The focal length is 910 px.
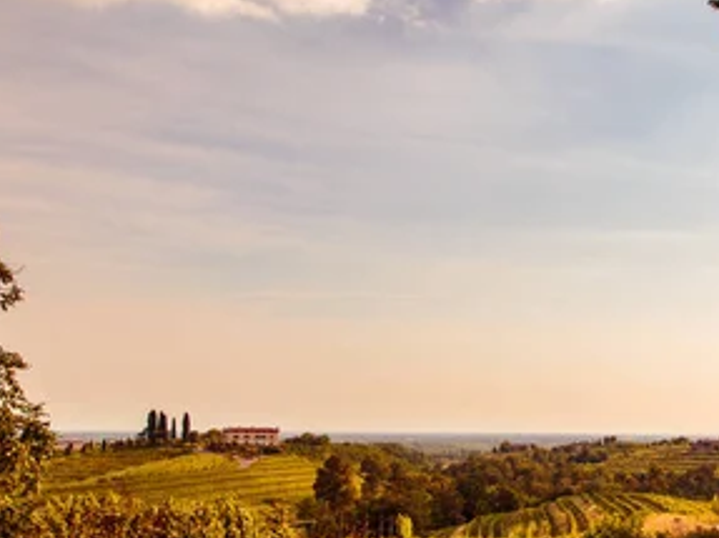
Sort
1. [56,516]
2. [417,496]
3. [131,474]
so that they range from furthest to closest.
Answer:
[417,496]
[131,474]
[56,516]

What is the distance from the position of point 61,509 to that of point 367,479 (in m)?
59.7

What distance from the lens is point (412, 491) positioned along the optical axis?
2580 inches

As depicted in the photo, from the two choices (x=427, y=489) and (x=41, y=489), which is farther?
(x=427, y=489)

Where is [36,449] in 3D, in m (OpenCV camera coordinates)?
(-5.75, 3.27, 17.22)

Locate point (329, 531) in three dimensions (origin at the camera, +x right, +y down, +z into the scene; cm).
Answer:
(-63, 592, 2051)

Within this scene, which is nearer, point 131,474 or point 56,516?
point 56,516

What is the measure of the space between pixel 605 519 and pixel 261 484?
5619 cm

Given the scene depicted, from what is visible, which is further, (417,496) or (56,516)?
(417,496)

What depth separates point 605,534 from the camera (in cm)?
1462

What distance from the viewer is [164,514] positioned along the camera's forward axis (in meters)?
18.6

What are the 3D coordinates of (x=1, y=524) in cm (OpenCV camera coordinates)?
(-595, 432, 1613)

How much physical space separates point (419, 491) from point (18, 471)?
5243cm

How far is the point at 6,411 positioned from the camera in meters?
17.1

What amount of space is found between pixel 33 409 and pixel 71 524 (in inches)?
86.5

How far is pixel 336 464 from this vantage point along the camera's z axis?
72.0 m

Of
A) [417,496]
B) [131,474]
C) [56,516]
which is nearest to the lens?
[56,516]

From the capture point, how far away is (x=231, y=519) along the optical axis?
1954 centimetres

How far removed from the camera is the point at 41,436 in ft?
56.8

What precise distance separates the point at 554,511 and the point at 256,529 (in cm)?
5534

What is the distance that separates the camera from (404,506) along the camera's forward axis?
187ft

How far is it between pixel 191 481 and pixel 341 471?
13.3m

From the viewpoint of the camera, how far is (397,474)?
77.8 m
